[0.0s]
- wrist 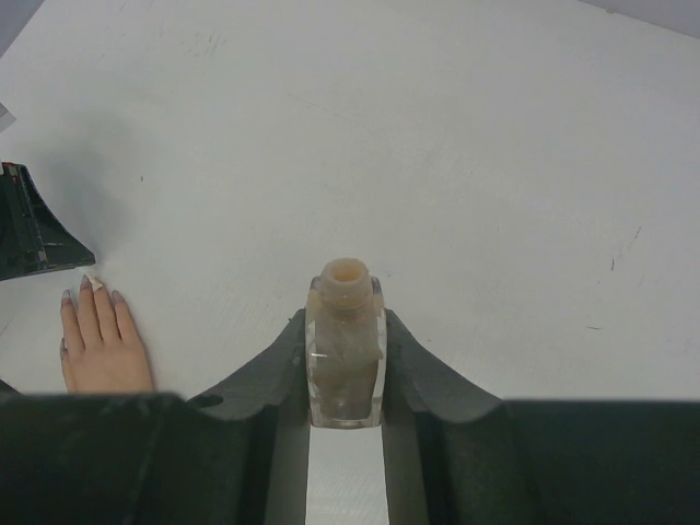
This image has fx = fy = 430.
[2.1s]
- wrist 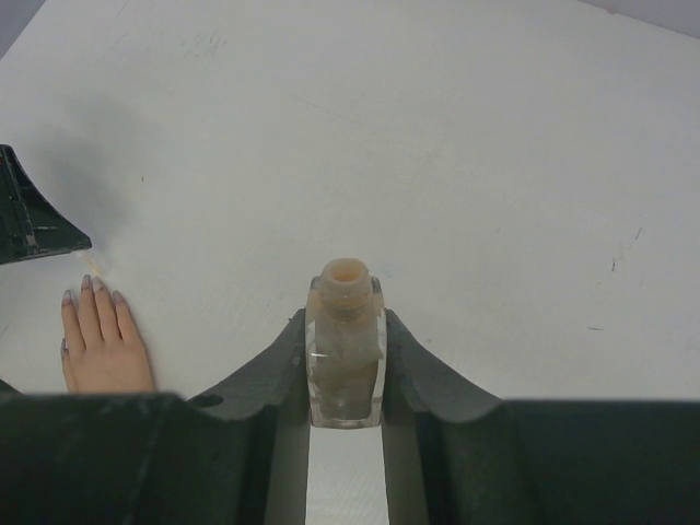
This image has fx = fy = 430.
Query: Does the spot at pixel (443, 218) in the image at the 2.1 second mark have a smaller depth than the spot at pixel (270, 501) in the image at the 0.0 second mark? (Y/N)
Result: N
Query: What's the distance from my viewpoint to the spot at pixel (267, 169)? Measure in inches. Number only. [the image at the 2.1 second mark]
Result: 19.4
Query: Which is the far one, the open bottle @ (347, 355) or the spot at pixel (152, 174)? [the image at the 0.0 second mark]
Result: spot at pixel (152, 174)
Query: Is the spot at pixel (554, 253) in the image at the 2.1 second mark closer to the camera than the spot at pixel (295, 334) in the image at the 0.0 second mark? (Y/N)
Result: N
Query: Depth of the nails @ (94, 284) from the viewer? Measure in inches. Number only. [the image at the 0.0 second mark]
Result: 18.6
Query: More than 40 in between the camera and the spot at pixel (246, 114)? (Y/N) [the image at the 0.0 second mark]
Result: N
